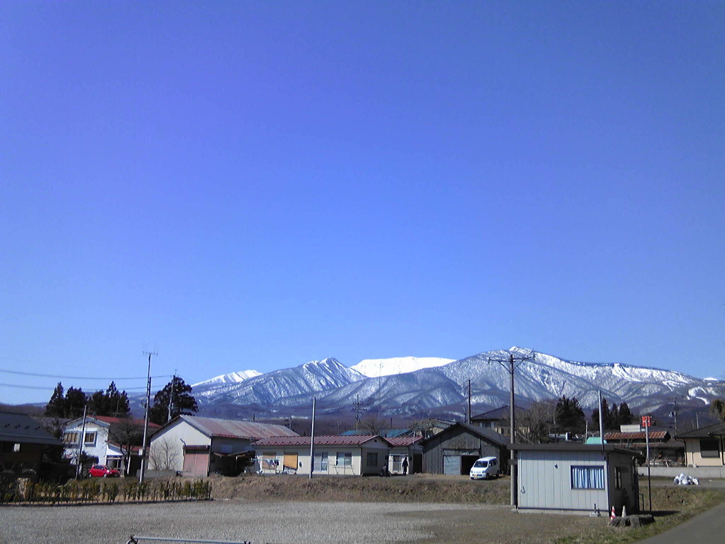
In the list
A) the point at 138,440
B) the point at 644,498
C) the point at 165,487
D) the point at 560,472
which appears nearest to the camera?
the point at 560,472

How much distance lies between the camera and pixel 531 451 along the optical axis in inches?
1062

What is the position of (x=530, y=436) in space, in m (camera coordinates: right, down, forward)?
(16.67, 16.31, 66.00)

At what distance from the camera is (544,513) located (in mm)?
26172

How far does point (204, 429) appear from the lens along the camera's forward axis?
184 ft

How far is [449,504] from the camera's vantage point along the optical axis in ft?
115

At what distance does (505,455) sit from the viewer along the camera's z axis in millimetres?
50969

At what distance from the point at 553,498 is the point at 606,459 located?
107 inches

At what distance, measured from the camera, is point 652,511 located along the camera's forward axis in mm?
27594

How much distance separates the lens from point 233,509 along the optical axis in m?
31.1

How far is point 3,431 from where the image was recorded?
1734 inches

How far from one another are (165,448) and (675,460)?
4477 cm

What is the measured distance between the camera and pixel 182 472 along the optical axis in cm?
5541

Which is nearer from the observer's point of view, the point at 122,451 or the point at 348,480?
the point at 348,480

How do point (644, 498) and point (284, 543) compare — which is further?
point (644, 498)

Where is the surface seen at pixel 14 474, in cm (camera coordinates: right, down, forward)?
(-2160, 1256, 4122)

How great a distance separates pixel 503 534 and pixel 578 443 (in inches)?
311

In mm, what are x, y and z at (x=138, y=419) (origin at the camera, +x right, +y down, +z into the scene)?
(-25827, 17034, 76688)

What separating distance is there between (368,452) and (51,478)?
2281 cm

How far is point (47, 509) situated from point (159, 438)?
29496 millimetres

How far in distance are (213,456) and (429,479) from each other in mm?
20119

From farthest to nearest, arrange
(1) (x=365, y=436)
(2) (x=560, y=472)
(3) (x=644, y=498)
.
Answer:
(1) (x=365, y=436) > (3) (x=644, y=498) > (2) (x=560, y=472)
